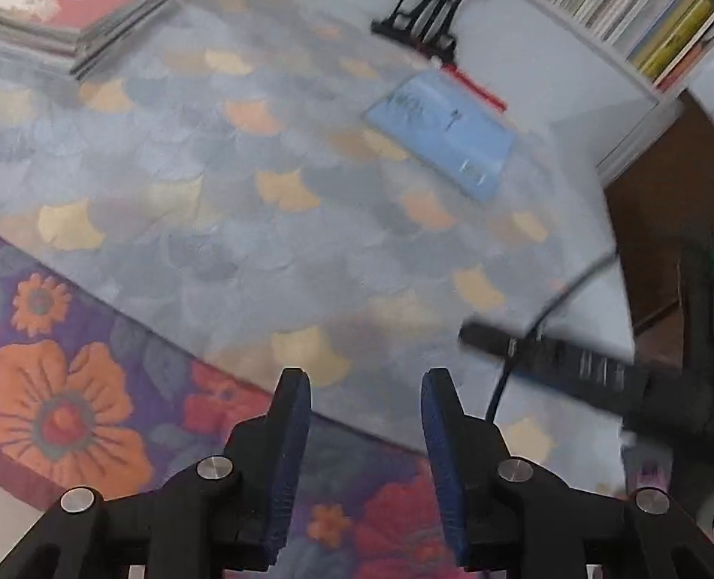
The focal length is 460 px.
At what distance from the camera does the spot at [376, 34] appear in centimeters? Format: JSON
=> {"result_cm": 64.6}
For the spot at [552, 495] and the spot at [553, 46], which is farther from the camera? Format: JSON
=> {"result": "spot at [553, 46]"}
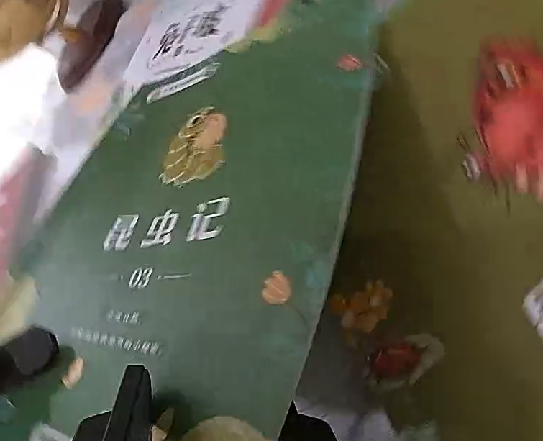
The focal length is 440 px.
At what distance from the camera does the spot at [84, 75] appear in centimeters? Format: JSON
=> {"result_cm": 47.5}
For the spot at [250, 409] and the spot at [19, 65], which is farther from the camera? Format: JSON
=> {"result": "spot at [19, 65]"}
